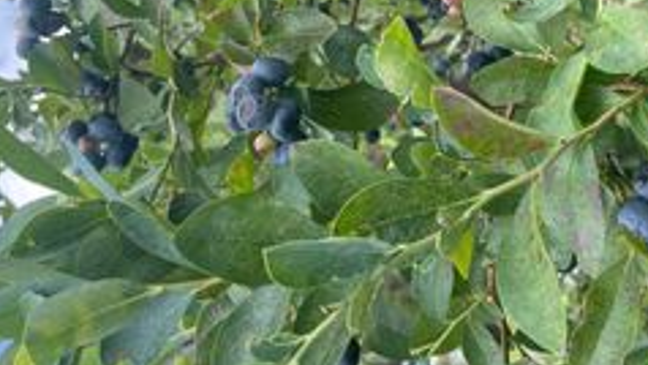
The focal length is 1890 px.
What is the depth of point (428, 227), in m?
0.468
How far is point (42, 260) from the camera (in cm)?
50.9
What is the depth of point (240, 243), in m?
0.475
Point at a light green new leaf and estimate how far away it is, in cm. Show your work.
Position in the image: (532, 279)
Edges: (521, 200), (543, 347)
Size in the image = sqrt((543 - 521)^2 + (347 - 200)^2) = 149 px
Physical size ≈ 3.6 cm
Depth = focal length * physical size / size in the image = 1890 * 3.6 / 149 = 45.7 cm
